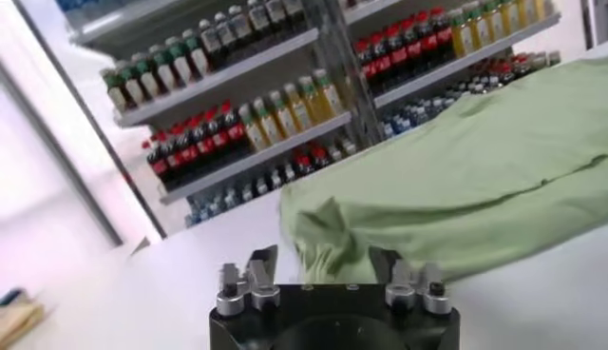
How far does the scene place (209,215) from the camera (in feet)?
4.583

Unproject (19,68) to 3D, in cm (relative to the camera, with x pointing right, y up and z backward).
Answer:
(-164.3, 64.5, -179.5)

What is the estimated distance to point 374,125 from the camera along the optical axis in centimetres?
127.2

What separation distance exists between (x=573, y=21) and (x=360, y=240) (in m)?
1.862

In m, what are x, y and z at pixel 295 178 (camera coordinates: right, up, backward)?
(-0.036, 0.008, -1.390)

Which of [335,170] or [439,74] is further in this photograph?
[439,74]

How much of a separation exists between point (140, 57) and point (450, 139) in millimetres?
1253

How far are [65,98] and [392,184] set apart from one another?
88.37 inches

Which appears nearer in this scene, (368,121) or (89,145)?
(368,121)

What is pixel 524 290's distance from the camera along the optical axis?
0.198 meters

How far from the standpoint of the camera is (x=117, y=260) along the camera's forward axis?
0.567 m

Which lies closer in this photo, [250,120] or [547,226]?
[547,226]

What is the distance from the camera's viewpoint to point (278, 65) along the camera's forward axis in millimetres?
1548

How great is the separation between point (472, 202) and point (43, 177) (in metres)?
2.322

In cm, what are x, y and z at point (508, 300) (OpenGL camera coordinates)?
(13.0, -7.6, -19.7)

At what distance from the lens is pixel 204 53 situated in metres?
1.269

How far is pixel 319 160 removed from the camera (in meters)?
1.392

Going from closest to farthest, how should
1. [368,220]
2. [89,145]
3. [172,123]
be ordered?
[368,220], [172,123], [89,145]

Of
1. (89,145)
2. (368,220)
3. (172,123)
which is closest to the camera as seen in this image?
(368,220)

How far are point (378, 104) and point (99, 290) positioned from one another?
116.7 centimetres

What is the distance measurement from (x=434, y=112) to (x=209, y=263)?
1260mm

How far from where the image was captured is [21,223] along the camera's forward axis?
6.209 ft

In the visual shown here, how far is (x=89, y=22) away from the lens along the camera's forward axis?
3.969 feet
